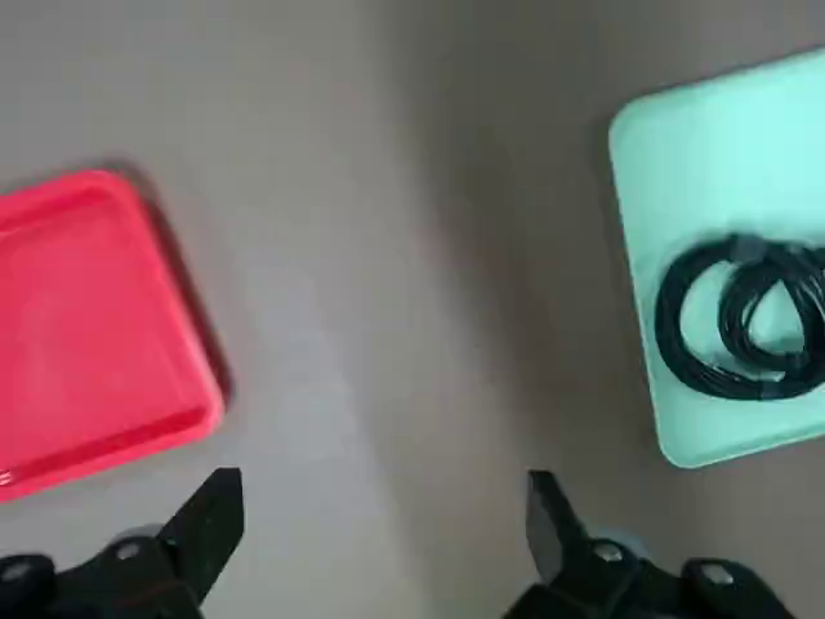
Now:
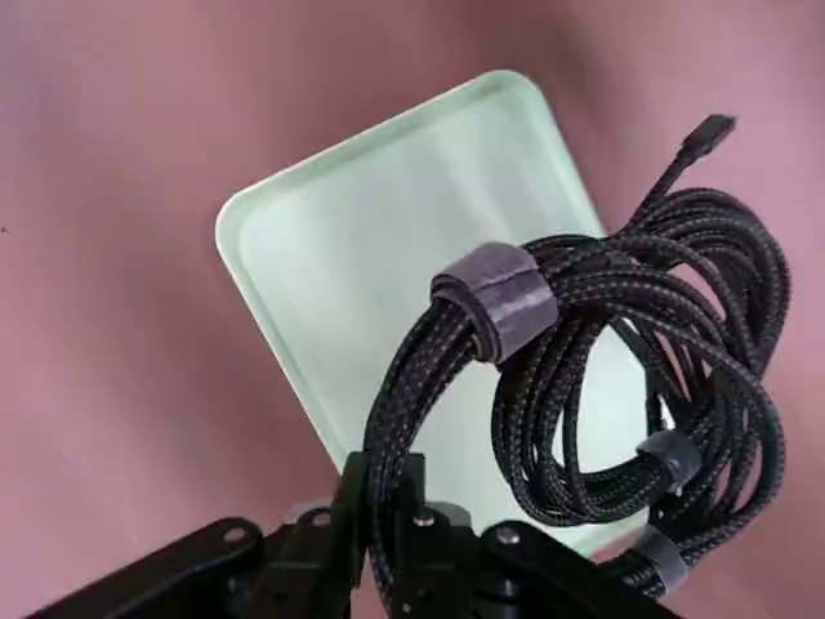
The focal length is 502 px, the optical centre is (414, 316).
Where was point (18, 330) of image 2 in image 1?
[439, 174]
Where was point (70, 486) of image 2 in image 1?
[441, 303]
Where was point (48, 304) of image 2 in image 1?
[465, 159]
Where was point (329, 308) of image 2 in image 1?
[667, 209]
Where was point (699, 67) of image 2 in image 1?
out of view
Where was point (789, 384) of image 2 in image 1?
out of view
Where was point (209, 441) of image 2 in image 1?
[549, 292]
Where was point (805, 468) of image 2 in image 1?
out of view
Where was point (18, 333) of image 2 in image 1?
[438, 176]
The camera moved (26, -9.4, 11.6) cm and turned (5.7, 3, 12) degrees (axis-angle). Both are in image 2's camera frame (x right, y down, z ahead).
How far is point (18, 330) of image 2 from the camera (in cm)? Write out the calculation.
Match in image 1: (439, 174)
Lens distortion: small
Corrected for the turn = (439, 174) rotated by (-5.7, -3, -12) degrees = (388, 227)
Parallax in x = 388 - 18 = 370 px
Pixels from centre = 388 - 414 = -26 px
Depth = (focal length · move right - pixels from centre · move ahead) / parallax = (502 · 26 - (-26) · 11.6) / 370 = (13052 - (-301.6)) / 370 = 13353.6 / 370 = 36.1 cm
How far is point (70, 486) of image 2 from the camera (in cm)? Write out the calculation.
Match in image 1: (441, 303)
Lens distortion: small
Corrected for the turn = (441, 303) rotated by (-5.7, -3, -12) degrees = (417, 350)
Parallax in x = 417 - 70 = 347 px
Pixels from centre = 417 - 414 = 3 px
Depth = (focal length · move right - pixels from centre · move ahead) / parallax = (502 · 26 - 3 · 11.6) / 347 = (13052 - 34.8) / 347 = 13017.2 / 347 = 37.5 cm
